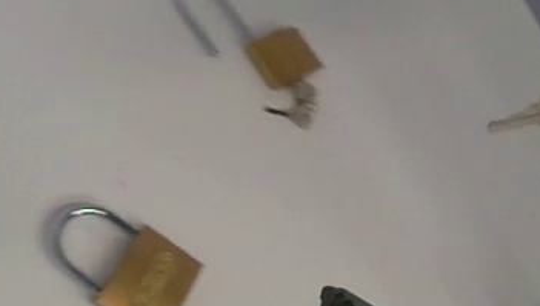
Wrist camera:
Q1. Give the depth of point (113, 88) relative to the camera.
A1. about 488 mm

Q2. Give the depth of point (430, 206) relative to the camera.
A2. about 608 mm

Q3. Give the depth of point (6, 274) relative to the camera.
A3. about 385 mm

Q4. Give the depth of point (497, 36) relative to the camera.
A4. about 775 mm

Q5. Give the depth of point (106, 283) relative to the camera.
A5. about 403 mm

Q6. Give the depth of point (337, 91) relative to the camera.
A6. about 611 mm

